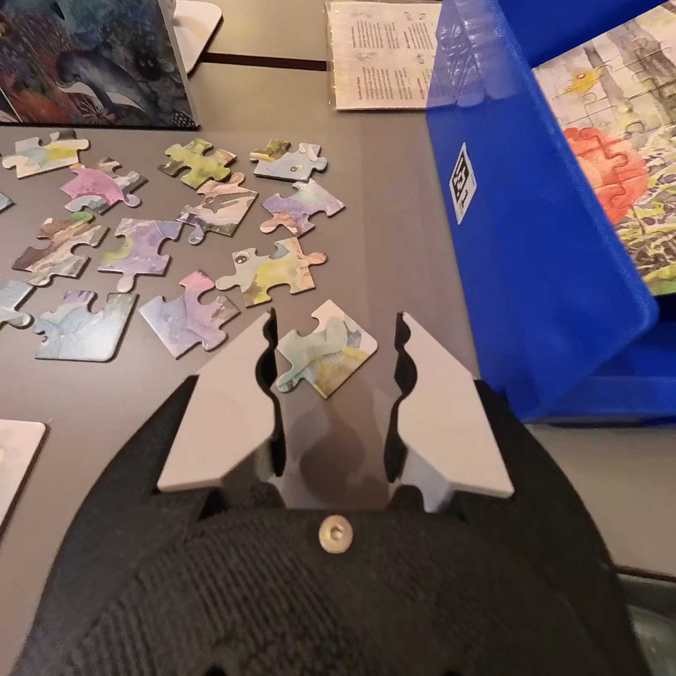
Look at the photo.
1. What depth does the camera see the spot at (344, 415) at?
15.6 centimeters.
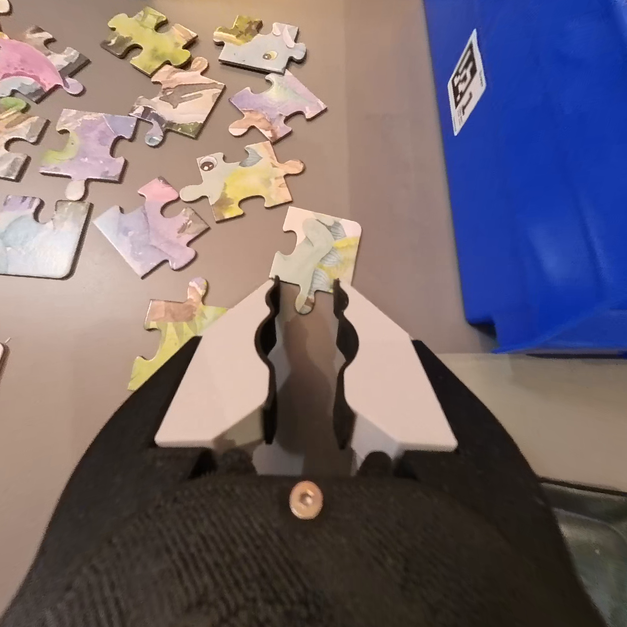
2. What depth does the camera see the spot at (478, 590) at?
4.2 centimeters.
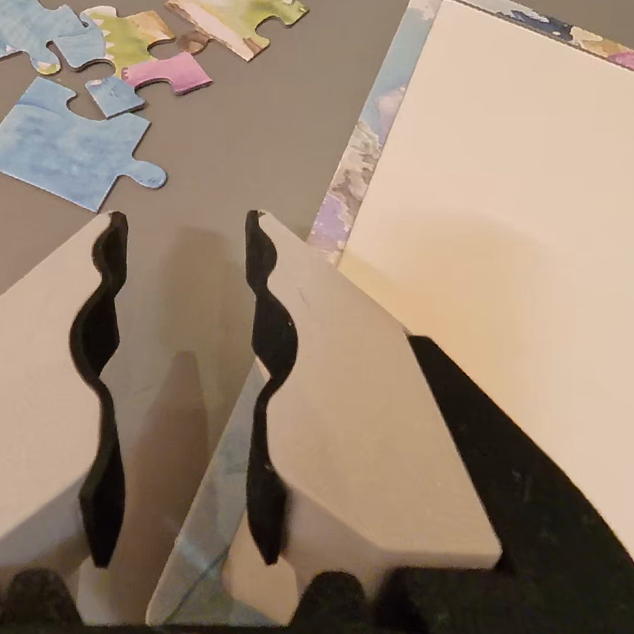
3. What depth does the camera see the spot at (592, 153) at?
26.3 centimeters.
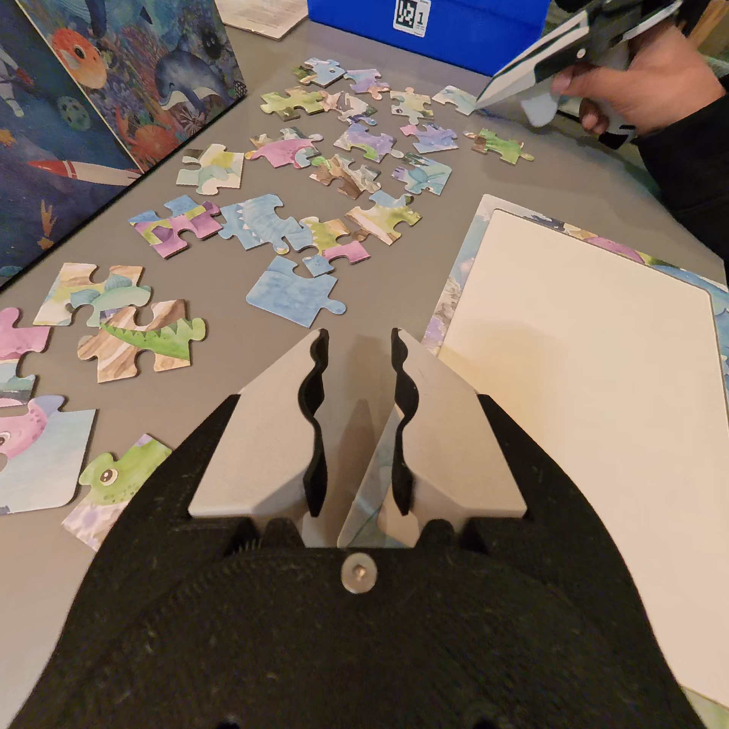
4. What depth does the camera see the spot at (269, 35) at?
35.7 centimeters.
